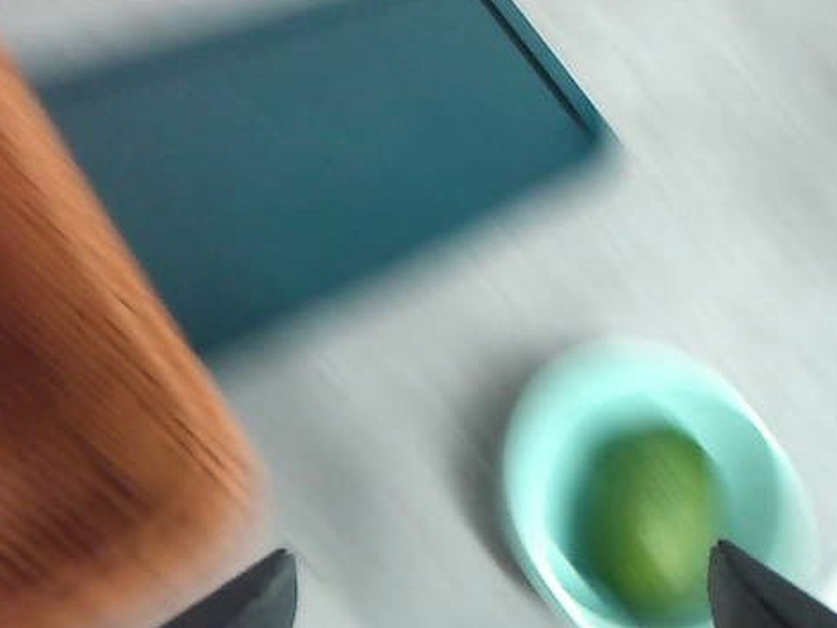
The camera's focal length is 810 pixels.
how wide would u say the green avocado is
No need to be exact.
56 millimeters

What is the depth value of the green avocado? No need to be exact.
319 millimeters

